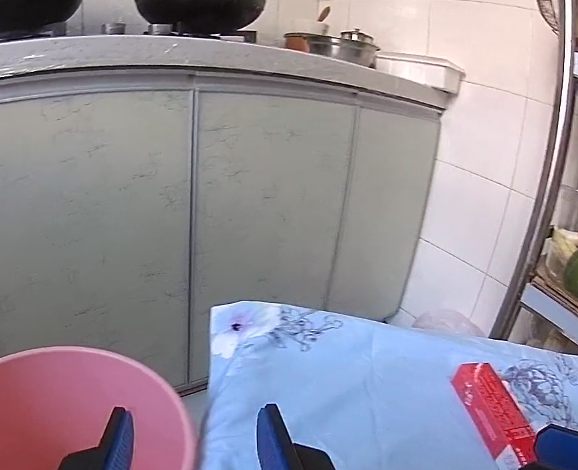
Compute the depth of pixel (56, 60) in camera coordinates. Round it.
About 48 centimetres from the camera.

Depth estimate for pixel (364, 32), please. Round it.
I'd say 128 centimetres.

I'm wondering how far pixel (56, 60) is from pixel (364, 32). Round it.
About 108 centimetres, straight-line.

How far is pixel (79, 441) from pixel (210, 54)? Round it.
About 60 centimetres, straight-line.

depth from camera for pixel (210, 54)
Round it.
Close to 63 centimetres.

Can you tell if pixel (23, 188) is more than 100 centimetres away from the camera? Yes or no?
No

